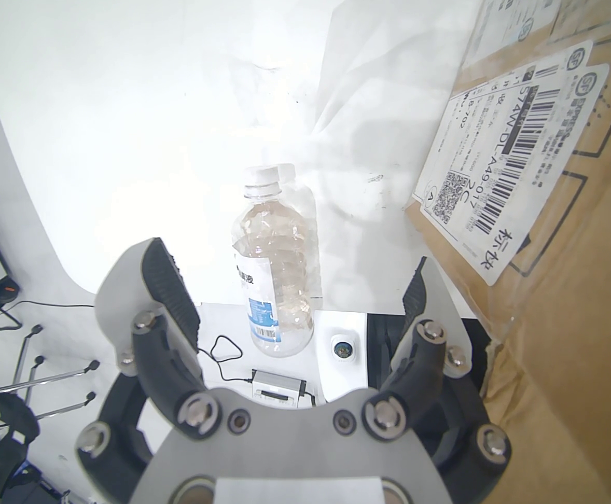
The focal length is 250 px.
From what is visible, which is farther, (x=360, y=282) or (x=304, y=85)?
(x=360, y=282)

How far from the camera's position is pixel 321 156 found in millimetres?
219

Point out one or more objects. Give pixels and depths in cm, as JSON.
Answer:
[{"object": "bottle", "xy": [277, 292], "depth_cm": 21.6}]

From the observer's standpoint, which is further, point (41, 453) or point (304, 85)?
point (41, 453)

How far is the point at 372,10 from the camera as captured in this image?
16.8cm

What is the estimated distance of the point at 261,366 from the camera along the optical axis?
123.0 centimetres

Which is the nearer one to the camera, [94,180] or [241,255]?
[241,255]

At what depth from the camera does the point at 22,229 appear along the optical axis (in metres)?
1.100

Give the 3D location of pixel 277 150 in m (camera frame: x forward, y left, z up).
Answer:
(0.222, 0.025, 0.092)

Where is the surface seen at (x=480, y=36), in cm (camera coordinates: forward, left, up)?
(14.5, -11.1, 13.6)

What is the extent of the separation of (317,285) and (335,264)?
0.114 feet

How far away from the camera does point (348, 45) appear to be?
18.0 cm

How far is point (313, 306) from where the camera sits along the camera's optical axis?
0.968 feet

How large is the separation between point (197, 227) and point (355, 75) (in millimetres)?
211

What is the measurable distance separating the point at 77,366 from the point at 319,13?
2.225 meters

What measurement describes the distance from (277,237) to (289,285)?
0.148ft

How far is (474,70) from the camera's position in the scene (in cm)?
14.5

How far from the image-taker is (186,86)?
20.9 centimetres
